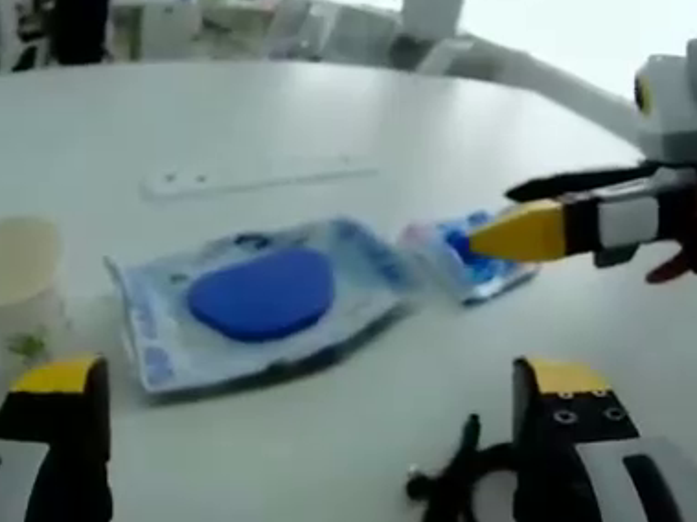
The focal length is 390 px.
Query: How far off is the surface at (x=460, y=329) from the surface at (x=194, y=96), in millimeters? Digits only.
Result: 563
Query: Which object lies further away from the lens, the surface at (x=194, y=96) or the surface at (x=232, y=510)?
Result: surface at (x=194, y=96)
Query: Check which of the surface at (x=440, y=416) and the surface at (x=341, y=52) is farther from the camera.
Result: surface at (x=341, y=52)
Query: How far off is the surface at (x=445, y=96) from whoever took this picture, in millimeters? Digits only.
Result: 1000
